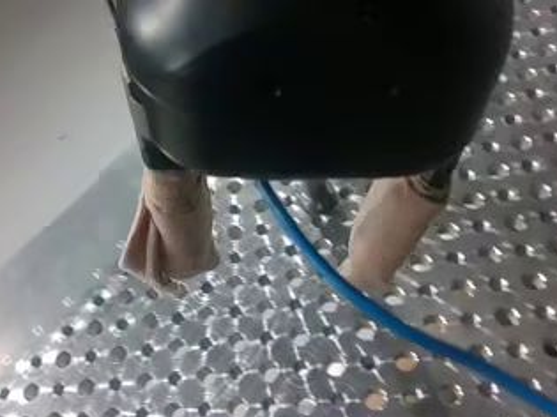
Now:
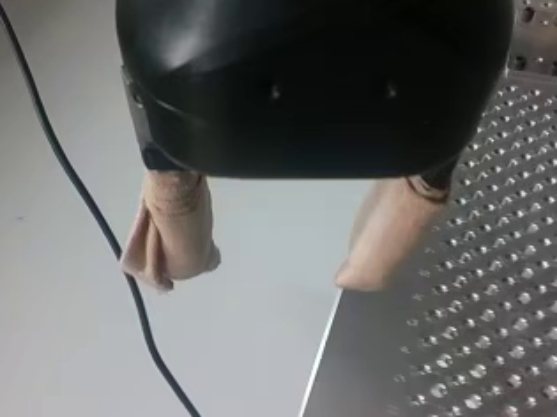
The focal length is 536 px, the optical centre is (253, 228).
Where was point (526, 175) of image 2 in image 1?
out of view
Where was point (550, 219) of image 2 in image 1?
out of view
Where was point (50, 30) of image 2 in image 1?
out of view
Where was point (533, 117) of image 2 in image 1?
out of view
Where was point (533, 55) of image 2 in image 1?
out of view
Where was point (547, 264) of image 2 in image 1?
out of view
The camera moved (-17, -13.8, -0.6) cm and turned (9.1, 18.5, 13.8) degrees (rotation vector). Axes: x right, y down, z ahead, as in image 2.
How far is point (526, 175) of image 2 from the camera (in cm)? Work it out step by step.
Match in image 1: out of view, so can't triangulate
Depth by eye ≈ 42.1 cm
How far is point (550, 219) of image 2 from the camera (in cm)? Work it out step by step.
Match in image 1: out of view, so can't triangulate
Depth by eye ≈ 39.2 cm
